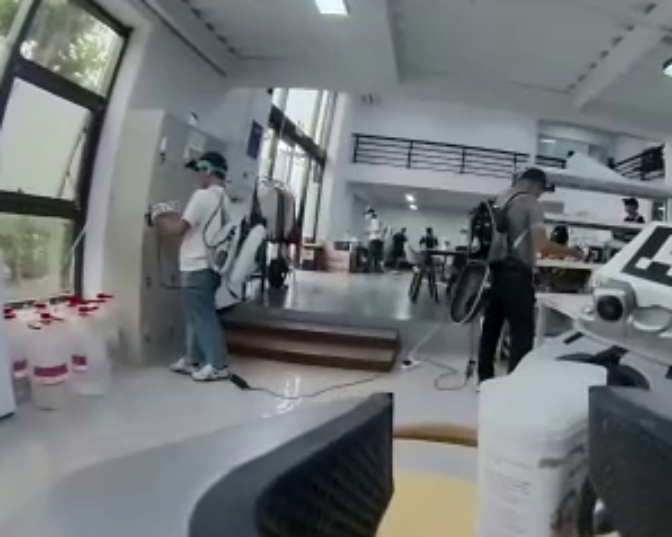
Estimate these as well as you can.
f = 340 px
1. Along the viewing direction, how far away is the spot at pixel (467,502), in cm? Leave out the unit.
42.5
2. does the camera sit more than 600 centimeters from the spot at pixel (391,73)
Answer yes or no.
no
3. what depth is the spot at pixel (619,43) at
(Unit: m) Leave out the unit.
1.646
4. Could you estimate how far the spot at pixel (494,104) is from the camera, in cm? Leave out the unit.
302.6
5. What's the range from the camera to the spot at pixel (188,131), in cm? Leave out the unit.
279.5
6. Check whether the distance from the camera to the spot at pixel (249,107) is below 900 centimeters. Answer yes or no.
yes
